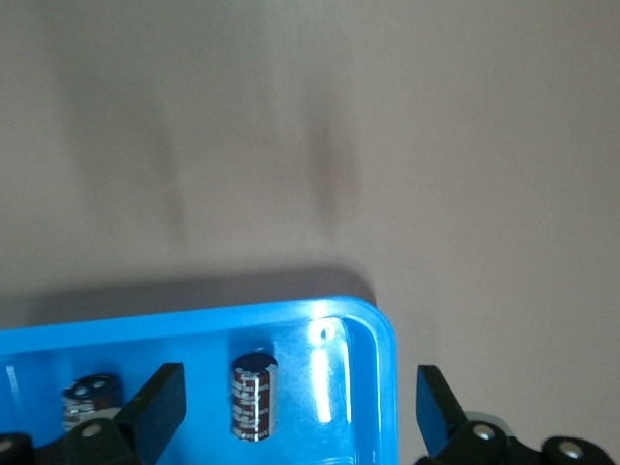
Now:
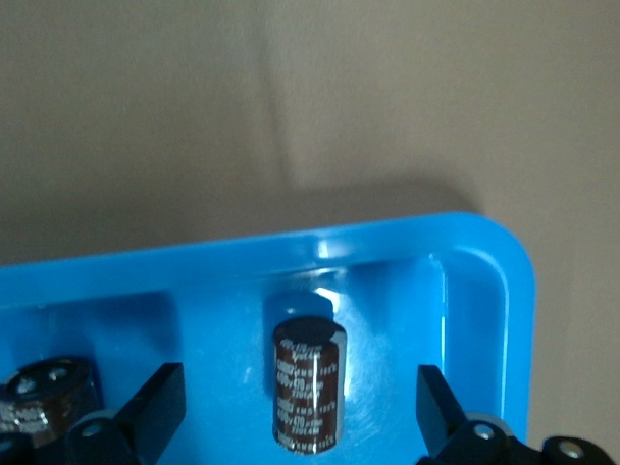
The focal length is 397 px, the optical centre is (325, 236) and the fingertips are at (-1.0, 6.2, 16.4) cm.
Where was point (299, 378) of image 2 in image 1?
[245, 392]
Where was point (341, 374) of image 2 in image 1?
[272, 391]
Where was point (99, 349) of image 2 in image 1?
[124, 370]
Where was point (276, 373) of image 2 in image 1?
[232, 389]
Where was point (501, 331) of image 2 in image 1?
[375, 375]
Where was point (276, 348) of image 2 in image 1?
[233, 373]
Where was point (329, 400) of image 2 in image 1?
[264, 407]
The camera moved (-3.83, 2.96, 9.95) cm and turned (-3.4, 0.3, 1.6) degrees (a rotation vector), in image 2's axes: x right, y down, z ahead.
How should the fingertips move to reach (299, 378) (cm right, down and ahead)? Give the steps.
In image 1: (245, 392)
Lens distortion: small
Corrected for the turn = (245, 392) rotated by (3.4, -0.3, -1.6) degrees = (249, 368)
Disparity in x = 249 − 299 = -50 px
Pixels from centre = 249 − 325 = -76 px
Depth = (focal length × move right − pixels from centre × move ahead) / disparity = (397 × (-3.83) − (-76) × 9.95) / (-50) = (-1520.51 − (-756.2)) / (-50) = -764.31 / (-50) = 15.3 cm
Right of the camera = (x − centre x) × depth / focal length = (299 − 325) × 15.3 / 397 = -1.0 cm
Down from the camera = (y − centre y) × depth / focal length = (378 − 236) × 15.3 / 397 = 5.5 cm
From the fingertips = (right, down, depth) − fingertips = (-1.0, 5.5, 15.3) − (-1.0, 6.2, 16.4) = (0.0, -0.7, -1.1) cm
Between the fingers? yes
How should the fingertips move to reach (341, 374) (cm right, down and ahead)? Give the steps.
In image 1: (272, 391)
Lens distortion: small
Corrected for the turn = (272, 391) rotated by (3.4, -0.3, -1.6) degrees = (275, 366)
Disparity in x = 275 − 341 = -66 px
Pixels from centre = 275 − 325 = -50 px
Depth = (focal length × move right − pixels from centre × move ahead) / disparity = (397 × (-3.83) − (-50) × 9.95) / (-66) = (-1520.51 − (-497.5)) / (-66) = -1023.01 / (-66) = 15.5 cm
Right of the camera = (x − centre x) × depth / focal length = (341 − 325) × 15.5 / 397 = 0.6 cm
Down from the camera = (y − centre y) × depth / focal length = (374 − 236) × 15.5 / 397 = 5.4 cm
From the fingertips = (right, down, depth) − fingertips = (0.6, 5.4, 15.5) − (-1.0, 6.2, 16.4) = (1.6, -0.8, -0.9) cm
Between the fingers? yes
